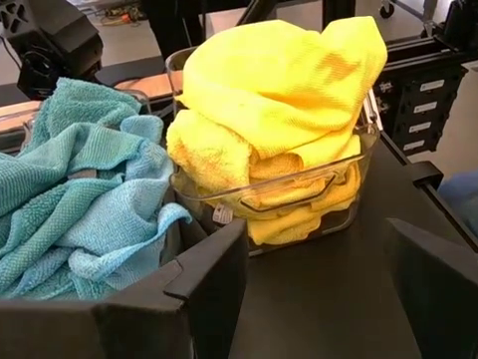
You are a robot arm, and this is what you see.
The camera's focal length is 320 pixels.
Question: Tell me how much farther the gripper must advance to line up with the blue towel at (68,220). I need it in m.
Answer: Close to 0.083 m.

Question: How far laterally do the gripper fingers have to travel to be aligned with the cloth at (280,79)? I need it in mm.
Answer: Close to 17 mm to the left.

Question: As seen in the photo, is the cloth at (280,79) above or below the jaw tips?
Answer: In the photo, the cloth at (280,79) is above the jaw tips.

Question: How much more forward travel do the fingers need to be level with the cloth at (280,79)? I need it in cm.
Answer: The cloth at (280,79): 17.1 cm.

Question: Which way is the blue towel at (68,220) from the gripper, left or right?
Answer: For the blue towel at (68,220), it's left.

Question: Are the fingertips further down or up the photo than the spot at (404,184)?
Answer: The fingertips are further down in the photo.

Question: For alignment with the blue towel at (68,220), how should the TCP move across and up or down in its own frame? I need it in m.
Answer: Go 0.148 m to the left and 0.035 m down.

